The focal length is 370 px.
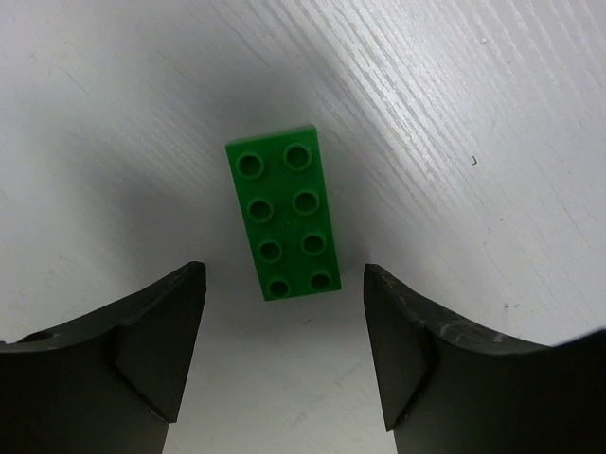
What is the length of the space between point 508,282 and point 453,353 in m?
0.111

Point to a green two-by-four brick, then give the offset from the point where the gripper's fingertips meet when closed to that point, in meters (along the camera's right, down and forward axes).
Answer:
(284, 219), offset (0.001, -0.021, -0.017)

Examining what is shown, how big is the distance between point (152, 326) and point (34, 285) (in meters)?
0.097

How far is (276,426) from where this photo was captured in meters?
0.188

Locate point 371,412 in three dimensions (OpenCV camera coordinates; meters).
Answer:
(0.038, 0.091, 0.184)

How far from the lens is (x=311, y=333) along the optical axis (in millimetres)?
166

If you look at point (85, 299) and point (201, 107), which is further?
point (85, 299)

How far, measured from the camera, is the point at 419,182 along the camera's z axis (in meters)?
0.139

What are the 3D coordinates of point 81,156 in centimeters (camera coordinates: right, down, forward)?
(-8.0, -2.8, 13.7)

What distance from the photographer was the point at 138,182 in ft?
0.461

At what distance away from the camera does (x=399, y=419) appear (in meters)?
0.095

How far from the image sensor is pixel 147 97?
5.07 inches

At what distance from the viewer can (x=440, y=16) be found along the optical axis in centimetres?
11.8

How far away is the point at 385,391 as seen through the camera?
0.111m

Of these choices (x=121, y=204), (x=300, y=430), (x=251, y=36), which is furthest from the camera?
(x=300, y=430)

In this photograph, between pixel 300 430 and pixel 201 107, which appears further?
pixel 300 430

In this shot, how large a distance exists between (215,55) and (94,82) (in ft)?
0.143

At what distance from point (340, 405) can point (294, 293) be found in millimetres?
76
